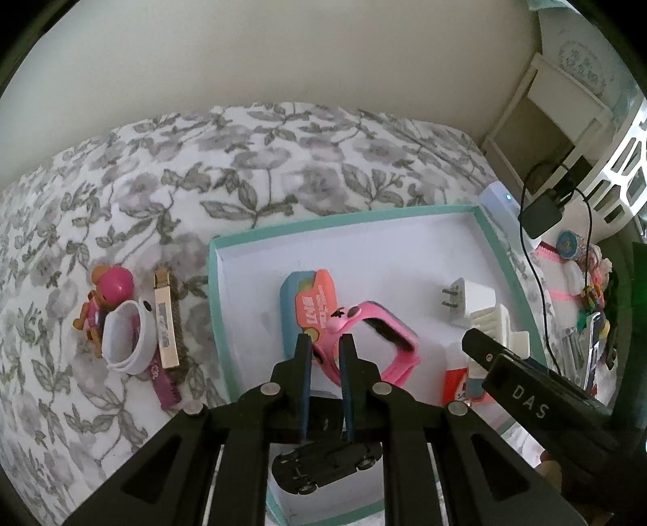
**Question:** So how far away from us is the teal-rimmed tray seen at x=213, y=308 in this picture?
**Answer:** 16.3 cm

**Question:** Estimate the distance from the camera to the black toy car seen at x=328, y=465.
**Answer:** 12.9 cm

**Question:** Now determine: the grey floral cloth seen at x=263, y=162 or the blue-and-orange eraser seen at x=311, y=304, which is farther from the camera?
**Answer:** the grey floral cloth

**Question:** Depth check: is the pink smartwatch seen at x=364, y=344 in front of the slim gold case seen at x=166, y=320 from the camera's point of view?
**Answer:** nope

